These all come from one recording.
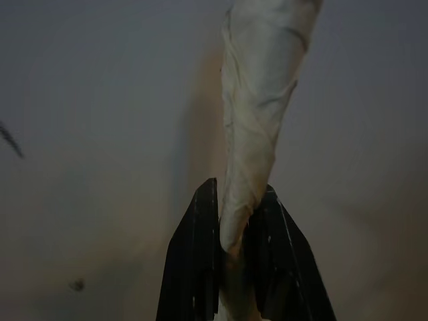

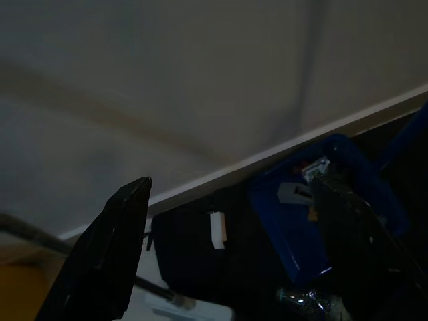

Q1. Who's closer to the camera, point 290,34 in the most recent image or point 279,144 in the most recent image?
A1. point 290,34 in the most recent image

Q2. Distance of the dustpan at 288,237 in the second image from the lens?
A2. 664 millimetres

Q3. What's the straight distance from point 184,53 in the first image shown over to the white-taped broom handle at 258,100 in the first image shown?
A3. 111 millimetres

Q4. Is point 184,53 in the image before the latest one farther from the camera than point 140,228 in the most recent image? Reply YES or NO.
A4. YES

